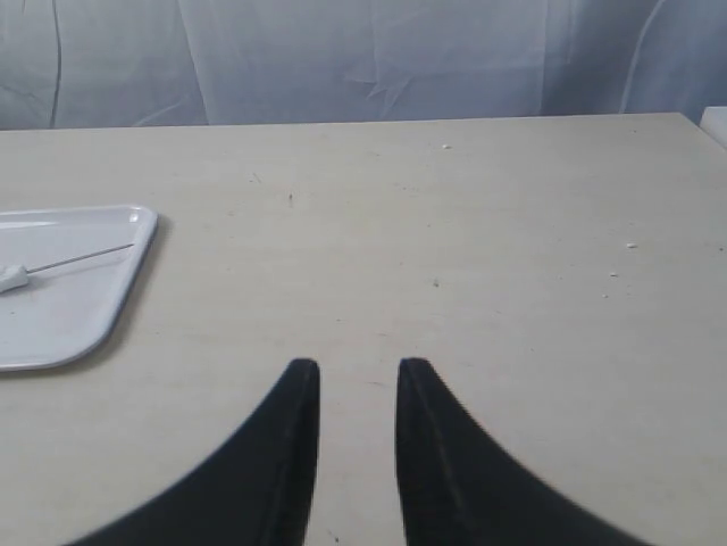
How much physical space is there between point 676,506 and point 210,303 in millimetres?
307

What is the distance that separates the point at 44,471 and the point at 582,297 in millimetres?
350

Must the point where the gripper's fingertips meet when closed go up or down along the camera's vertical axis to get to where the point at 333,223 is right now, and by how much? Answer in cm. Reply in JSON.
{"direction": "up", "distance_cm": 5.5}

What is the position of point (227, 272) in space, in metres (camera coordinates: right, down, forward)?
(-0.105, 0.018, 0.437)

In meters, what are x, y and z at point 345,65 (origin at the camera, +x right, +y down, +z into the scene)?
(-0.021, -0.241, 0.736)

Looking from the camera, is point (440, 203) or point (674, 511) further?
point (440, 203)

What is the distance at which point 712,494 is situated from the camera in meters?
0.28

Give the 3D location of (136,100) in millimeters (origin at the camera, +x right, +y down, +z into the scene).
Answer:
(-316, -209, 792)

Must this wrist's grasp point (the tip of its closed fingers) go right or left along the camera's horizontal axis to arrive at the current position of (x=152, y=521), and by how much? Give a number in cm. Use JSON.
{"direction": "left", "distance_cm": 2.2}

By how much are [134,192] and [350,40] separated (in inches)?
13.39

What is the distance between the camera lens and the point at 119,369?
1.174ft

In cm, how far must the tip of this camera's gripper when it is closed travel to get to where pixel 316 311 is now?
27.9

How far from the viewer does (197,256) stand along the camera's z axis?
0.46m

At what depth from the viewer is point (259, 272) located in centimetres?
43.6

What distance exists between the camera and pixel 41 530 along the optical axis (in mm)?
273

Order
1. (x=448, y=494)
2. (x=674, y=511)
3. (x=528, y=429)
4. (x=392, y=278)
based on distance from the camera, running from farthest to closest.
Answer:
1. (x=392, y=278)
2. (x=528, y=429)
3. (x=674, y=511)
4. (x=448, y=494)

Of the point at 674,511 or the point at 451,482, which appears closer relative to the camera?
the point at 451,482

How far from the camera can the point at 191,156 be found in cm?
61.0

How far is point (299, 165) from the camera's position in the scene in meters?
0.58

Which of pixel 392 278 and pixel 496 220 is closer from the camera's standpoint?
pixel 392 278

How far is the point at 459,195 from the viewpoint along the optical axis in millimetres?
524

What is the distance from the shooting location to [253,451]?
80 mm

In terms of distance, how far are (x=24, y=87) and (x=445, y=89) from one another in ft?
1.93

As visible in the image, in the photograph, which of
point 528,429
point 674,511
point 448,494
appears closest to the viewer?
point 448,494

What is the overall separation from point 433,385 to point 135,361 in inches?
12.13

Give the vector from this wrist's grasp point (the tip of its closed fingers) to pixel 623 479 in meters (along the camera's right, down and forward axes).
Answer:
(0.133, 0.084, 0.166)

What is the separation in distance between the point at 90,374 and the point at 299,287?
0.15 meters
